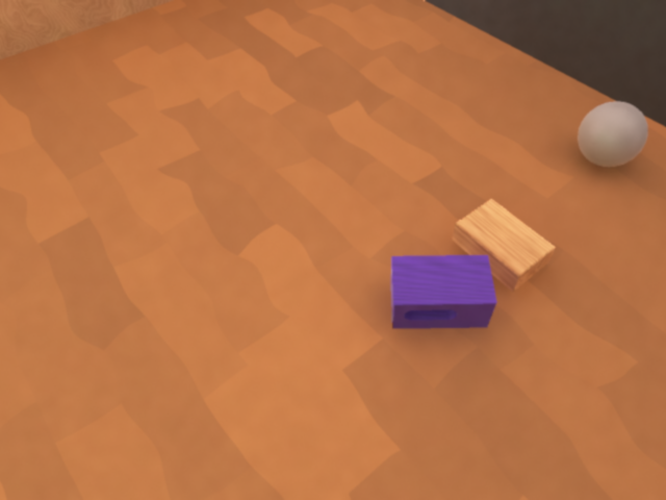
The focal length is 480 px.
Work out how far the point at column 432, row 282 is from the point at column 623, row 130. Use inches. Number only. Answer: 8
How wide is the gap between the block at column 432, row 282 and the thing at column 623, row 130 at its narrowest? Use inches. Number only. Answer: 6
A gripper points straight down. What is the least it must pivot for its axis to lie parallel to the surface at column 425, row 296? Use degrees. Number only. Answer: 90
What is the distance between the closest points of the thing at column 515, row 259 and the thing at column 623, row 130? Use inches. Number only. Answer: 4
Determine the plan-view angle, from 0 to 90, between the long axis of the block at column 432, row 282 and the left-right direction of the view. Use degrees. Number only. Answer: 3
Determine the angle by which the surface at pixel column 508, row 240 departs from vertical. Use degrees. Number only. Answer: 90
